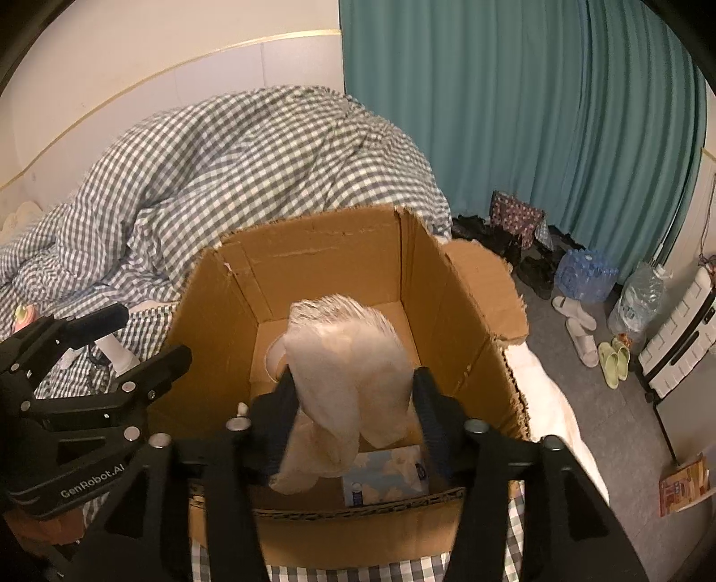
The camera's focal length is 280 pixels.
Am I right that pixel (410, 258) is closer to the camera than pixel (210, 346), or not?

no

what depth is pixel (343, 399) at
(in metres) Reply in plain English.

0.117m.

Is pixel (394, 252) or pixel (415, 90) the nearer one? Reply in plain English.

Pixel (394, 252) is closer to the camera.

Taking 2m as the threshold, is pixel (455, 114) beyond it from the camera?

no

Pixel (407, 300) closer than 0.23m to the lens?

no

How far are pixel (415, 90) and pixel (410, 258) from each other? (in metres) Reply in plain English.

The distance is about 1.204m.

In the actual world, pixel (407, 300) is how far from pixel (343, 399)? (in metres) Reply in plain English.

Looks like 0.247m.

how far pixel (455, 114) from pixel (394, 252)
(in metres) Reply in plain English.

It's about 1.303m.

